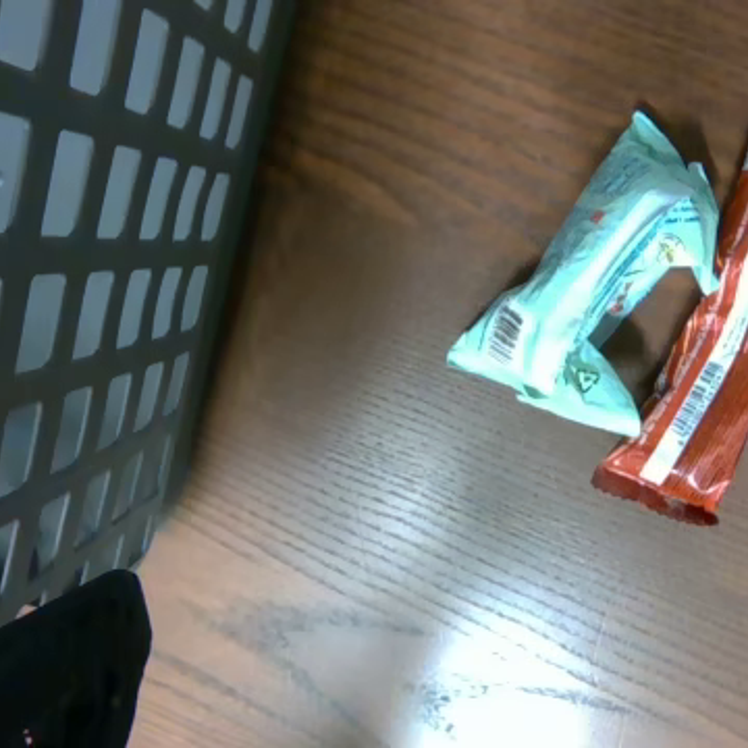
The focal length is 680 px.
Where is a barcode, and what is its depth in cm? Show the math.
Pixel: (505, 333)
Edge pixels: (498, 361), (511, 310)
Size in the image = √((511 − 498)² + (361 − 310)²) = 53 px
Actual size ≈ 2.1 cm
Depth = focal length × actual size / size in the image = 680 × 2.1 / 53 = 26.9 cm
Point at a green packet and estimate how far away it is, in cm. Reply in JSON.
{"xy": [638, 227], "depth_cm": 23.9}
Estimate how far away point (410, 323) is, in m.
0.304
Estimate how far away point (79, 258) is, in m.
0.178
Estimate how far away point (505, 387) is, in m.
0.302
